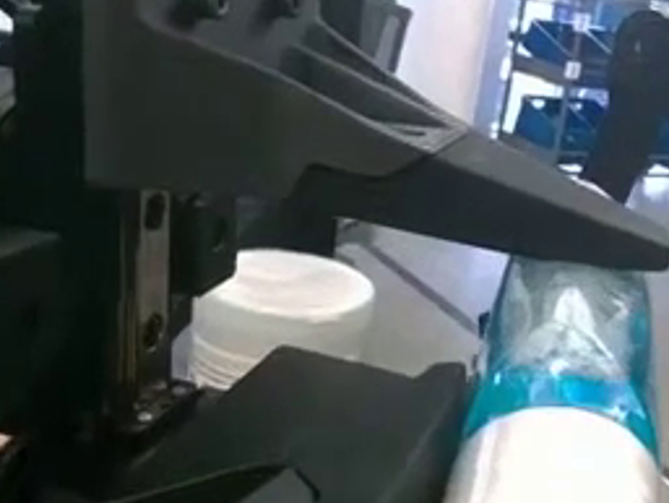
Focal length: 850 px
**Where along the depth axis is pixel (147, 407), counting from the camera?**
0.149m

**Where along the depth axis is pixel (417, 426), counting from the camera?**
0.084m

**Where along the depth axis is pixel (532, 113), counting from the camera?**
4.685m

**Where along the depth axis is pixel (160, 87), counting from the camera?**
0.113m

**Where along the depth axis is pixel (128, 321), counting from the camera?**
0.148m

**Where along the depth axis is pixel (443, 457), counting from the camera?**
0.086m

